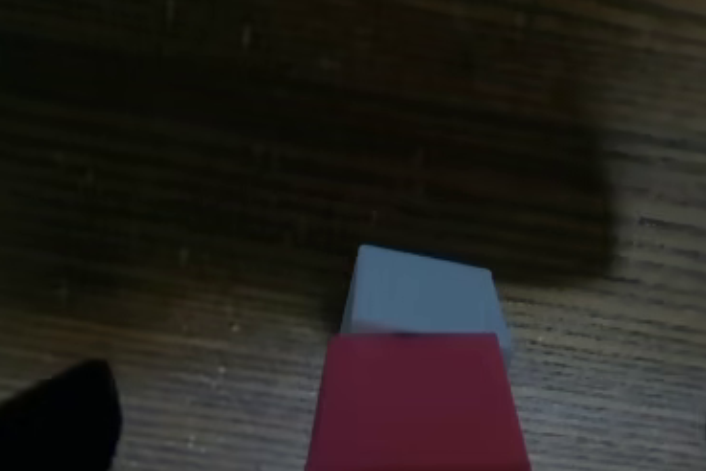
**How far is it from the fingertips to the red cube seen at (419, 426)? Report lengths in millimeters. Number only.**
21

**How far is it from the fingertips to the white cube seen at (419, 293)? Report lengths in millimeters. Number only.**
18

